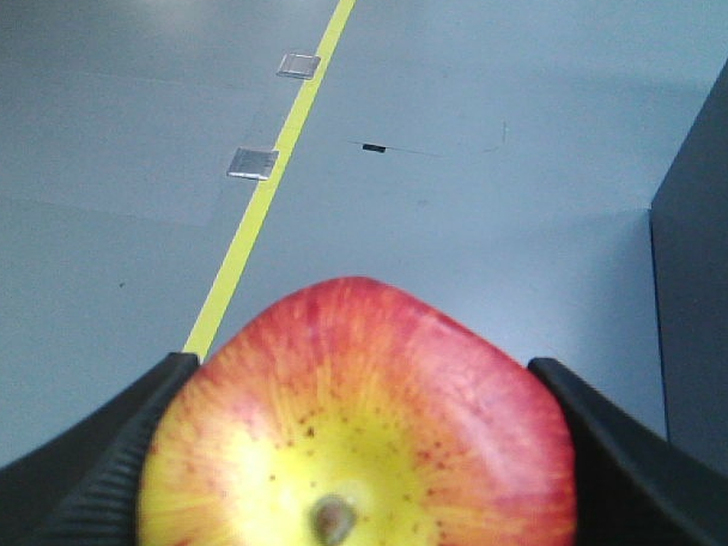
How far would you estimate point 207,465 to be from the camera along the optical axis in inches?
3.67

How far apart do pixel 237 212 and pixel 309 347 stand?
1.487m

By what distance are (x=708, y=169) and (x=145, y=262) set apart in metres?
1.256

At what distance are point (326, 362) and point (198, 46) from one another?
2.109m

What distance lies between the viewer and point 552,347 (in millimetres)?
1278

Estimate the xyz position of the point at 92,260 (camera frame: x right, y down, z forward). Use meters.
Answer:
(-0.670, -0.032, 1.472)

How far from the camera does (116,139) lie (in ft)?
5.660

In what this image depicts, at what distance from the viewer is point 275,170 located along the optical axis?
1.628m

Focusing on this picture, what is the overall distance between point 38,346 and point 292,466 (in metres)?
1.438

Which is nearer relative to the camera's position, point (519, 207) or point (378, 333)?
point (378, 333)

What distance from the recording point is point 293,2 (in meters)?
2.111

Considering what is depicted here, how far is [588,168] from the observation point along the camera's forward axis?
158.3 centimetres

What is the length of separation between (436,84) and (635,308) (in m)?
0.905

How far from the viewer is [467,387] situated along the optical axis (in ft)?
0.319

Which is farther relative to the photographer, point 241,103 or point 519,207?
point 241,103

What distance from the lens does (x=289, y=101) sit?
1794 mm

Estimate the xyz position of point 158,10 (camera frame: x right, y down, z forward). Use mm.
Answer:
(-740, -950, 2117)

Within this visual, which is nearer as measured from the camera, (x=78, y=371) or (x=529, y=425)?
(x=529, y=425)

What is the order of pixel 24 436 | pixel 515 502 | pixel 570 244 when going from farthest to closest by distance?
pixel 570 244, pixel 24 436, pixel 515 502

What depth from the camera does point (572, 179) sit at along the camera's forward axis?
1563 mm

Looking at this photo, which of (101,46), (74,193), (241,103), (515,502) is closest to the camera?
(515,502)

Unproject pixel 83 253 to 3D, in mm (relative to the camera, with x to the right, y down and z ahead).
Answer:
(-700, -50, 1485)

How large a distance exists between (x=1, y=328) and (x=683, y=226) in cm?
151.2
